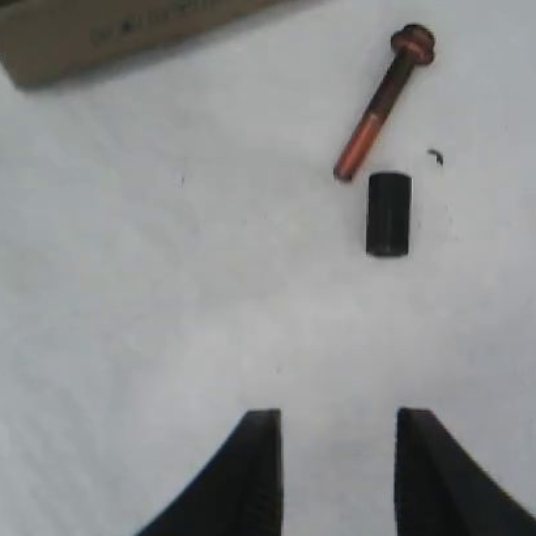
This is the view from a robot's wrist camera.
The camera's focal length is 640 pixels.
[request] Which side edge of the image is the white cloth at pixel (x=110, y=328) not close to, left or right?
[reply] Right.
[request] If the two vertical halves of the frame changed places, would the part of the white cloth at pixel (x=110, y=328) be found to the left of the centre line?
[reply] No.
